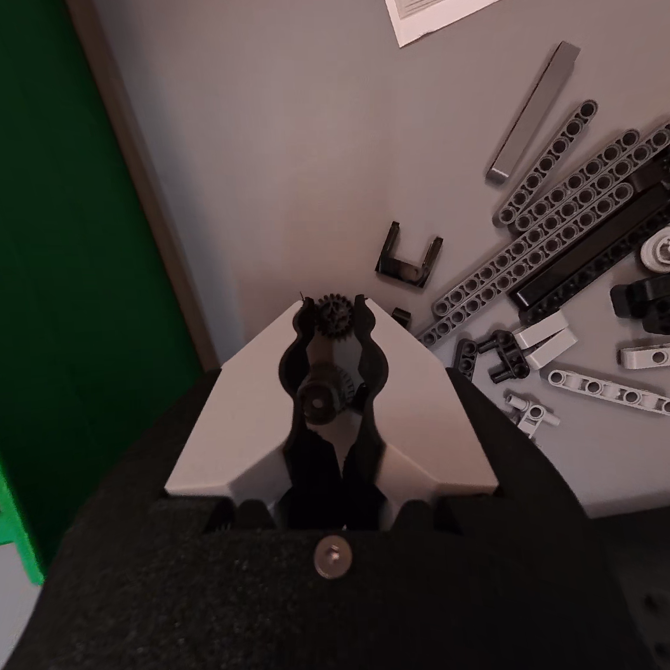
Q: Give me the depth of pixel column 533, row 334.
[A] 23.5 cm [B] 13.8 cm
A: [B] 13.8 cm
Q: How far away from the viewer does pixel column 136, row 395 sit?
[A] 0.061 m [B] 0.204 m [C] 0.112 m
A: [C] 0.112 m
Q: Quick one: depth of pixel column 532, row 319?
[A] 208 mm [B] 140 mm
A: [B] 140 mm
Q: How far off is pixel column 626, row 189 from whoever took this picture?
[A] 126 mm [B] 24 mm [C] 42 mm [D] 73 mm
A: [A] 126 mm
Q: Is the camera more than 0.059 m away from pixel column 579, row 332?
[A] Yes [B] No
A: [A] Yes
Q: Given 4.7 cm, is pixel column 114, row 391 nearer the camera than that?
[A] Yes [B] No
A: [B] No
